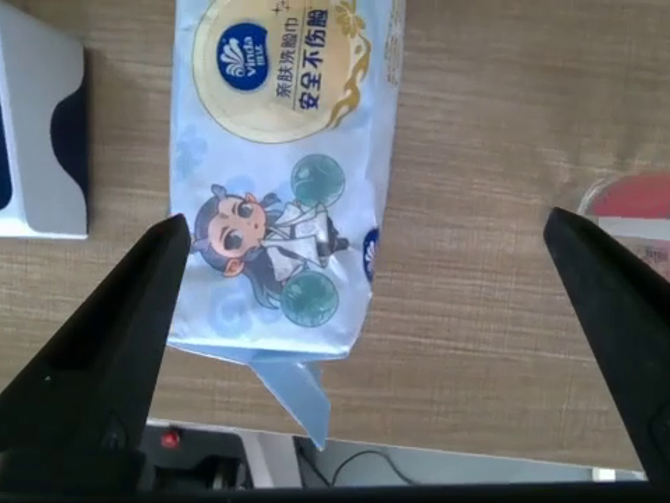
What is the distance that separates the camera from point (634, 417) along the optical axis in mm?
90

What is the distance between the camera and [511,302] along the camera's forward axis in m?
0.258

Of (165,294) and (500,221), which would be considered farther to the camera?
(500,221)

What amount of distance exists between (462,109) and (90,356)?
0.223 meters

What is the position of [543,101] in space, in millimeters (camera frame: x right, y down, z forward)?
(113, -81, 246)

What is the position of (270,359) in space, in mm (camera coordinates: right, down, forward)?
(-23, 39, 166)

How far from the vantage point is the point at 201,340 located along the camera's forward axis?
0.535ft

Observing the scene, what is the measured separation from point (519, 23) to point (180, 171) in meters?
0.197

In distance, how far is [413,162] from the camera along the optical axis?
0.825 feet

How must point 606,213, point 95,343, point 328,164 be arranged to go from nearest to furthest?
point 95,343
point 328,164
point 606,213

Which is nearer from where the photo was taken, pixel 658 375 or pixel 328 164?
pixel 658 375

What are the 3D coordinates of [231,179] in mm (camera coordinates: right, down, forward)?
(-35, -25, 156)

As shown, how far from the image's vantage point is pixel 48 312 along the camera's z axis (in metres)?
0.265

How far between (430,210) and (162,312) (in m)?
0.181

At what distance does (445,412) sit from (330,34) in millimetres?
212

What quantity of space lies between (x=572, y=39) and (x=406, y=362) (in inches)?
7.75

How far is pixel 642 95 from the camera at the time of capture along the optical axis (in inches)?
9.64

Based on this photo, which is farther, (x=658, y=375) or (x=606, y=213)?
(x=606, y=213)

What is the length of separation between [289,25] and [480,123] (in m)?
0.136

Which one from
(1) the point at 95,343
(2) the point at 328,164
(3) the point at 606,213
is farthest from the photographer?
(3) the point at 606,213

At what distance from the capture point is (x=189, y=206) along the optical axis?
0.520 feet

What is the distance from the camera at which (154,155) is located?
9.97 inches

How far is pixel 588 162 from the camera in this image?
0.821ft
